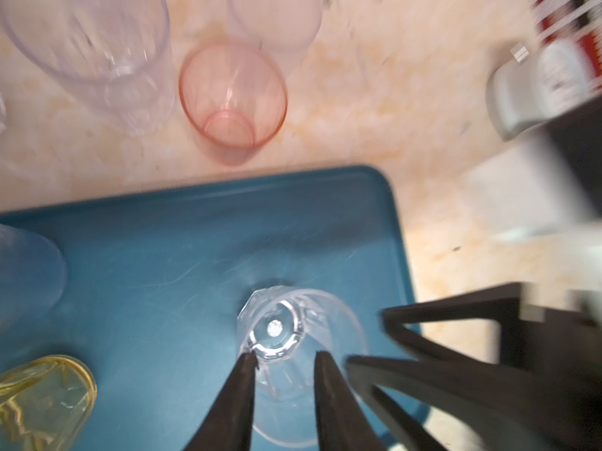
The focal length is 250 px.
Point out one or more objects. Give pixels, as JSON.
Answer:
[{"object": "pink glass", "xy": [232, 97]}]

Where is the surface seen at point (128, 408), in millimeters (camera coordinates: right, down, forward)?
(-138, 137, 194)

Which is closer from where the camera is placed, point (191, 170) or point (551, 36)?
point (191, 170)

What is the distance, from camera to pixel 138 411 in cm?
19.7

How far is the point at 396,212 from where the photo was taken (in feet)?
0.971

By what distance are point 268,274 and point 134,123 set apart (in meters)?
0.172

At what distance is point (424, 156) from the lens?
33.0 cm

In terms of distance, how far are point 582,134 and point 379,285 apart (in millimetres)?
229

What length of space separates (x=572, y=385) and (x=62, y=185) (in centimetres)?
31.6

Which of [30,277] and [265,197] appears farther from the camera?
[265,197]

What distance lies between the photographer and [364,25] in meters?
0.316

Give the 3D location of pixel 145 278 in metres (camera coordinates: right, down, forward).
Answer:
(-0.132, 0.042, 0.206)

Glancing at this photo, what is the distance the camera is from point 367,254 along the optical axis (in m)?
0.286

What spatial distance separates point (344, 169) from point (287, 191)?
6.8 cm

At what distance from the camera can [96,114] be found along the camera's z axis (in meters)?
0.206

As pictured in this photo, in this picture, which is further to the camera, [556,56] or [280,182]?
[556,56]

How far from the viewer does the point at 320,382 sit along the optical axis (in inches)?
3.18

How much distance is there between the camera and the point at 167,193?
8.47 inches
